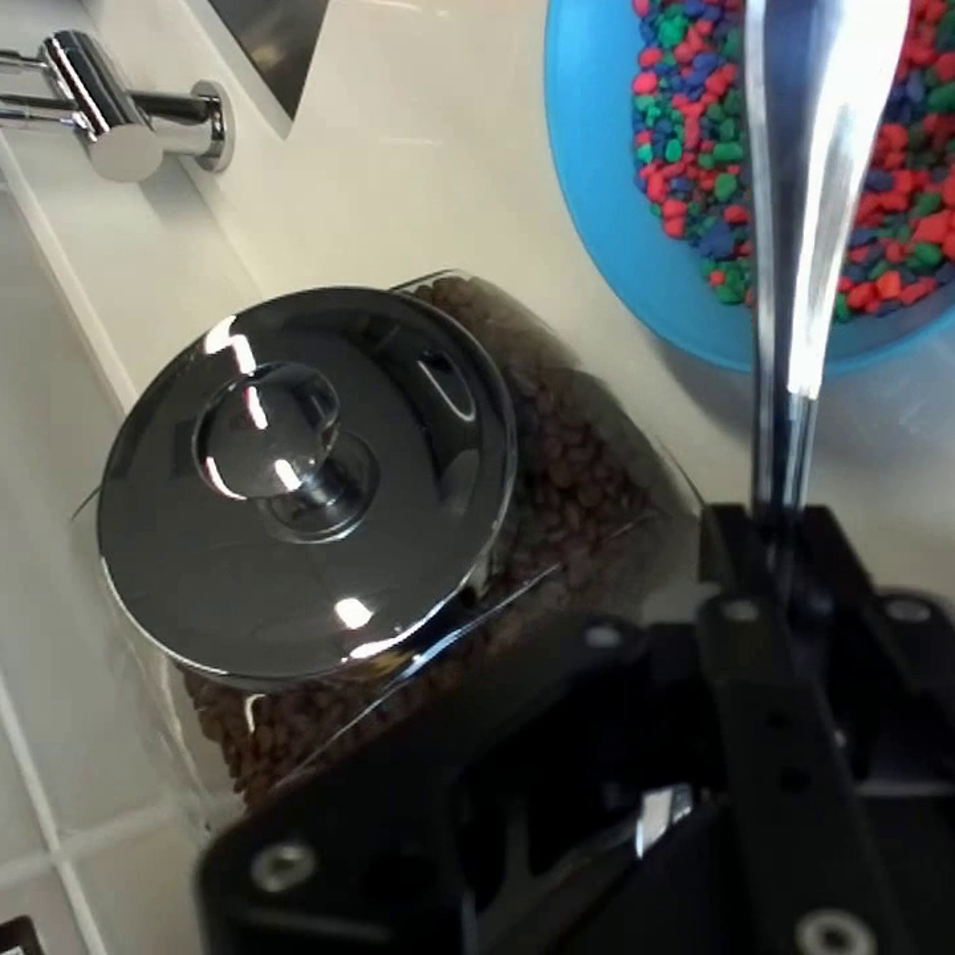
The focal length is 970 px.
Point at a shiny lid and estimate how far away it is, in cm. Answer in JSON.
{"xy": [422, 438], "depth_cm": 29.0}
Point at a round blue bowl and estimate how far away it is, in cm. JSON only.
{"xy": [594, 174], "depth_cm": 31.7}
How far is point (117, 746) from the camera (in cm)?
41.0
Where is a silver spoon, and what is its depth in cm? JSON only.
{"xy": [800, 252], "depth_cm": 13.5}
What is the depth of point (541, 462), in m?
0.307
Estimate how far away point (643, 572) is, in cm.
32.0
